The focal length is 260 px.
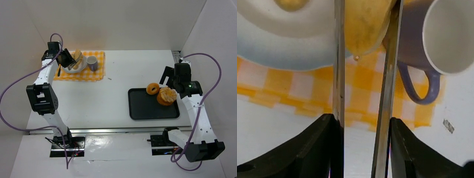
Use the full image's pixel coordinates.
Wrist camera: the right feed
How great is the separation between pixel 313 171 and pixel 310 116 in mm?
206

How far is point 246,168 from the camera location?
0.074m

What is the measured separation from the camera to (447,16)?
267mm

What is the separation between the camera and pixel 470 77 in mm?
400

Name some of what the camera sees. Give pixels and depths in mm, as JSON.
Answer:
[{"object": "purple mug", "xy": [450, 31], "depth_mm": 279}]

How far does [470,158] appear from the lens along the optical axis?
43.2 centimetres

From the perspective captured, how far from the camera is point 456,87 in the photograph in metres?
0.392

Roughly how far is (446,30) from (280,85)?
188 millimetres

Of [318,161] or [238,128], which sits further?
[238,128]

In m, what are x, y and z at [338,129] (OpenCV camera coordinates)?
(-0.009, 0.022, 0.141)

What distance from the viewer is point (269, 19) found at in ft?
0.829

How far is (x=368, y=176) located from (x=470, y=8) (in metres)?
0.246

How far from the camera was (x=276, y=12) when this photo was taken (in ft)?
0.846

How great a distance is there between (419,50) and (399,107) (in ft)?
0.374

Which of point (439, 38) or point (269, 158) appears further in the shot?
point (439, 38)

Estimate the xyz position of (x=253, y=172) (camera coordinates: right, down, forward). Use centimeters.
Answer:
(-2.7, 2.2, 7.0)

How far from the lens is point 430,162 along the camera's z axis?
0.263 feet

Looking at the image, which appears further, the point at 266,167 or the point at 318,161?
the point at 318,161
